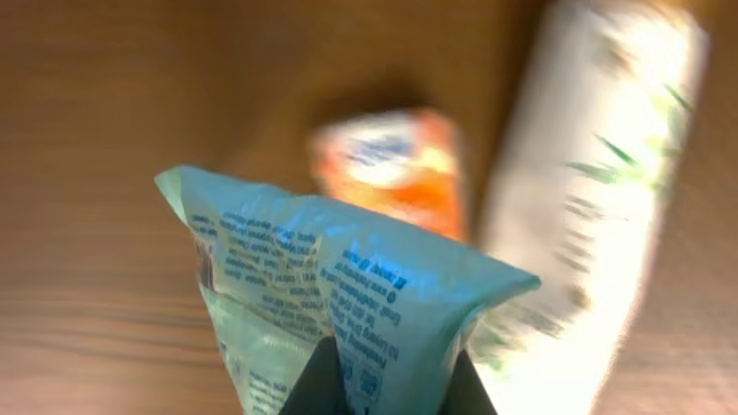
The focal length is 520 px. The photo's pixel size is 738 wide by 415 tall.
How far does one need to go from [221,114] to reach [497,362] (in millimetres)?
164

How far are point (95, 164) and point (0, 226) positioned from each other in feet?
0.222

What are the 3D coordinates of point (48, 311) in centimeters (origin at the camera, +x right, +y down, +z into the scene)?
(-17.0, 5.5, 28.2)

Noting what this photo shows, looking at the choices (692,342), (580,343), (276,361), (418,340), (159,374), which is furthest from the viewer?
(159,374)

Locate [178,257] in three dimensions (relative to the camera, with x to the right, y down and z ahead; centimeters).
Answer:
(-9.5, 2.4, 26.2)

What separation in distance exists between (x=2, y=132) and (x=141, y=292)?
4.29 inches

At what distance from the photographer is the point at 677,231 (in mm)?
219

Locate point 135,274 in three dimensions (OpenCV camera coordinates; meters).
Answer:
(-0.119, 0.034, 0.269)

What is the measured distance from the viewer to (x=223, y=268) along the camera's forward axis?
4.69 inches

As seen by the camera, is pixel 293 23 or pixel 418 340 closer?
pixel 418 340

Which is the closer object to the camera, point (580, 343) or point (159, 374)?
point (580, 343)

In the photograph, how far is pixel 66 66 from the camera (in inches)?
9.98

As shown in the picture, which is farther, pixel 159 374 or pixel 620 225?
pixel 159 374

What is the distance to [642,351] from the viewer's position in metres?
0.231

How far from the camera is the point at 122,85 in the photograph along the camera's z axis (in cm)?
25.0

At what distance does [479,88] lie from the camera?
0.222 m

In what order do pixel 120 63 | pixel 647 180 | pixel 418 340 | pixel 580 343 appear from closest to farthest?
pixel 418 340 < pixel 647 180 < pixel 580 343 < pixel 120 63

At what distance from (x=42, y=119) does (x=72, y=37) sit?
4.5 cm

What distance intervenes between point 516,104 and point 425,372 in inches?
6.66

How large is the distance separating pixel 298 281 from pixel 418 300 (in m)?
0.031

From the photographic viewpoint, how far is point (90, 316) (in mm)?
278

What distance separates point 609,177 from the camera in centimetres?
17.9

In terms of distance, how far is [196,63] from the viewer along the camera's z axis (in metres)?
0.242
